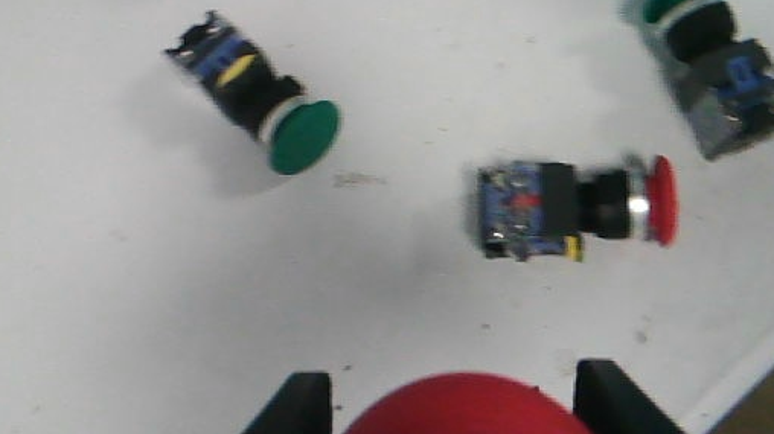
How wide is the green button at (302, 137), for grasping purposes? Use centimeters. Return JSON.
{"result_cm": 3.7}
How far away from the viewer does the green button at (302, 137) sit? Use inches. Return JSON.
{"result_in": 12.5}
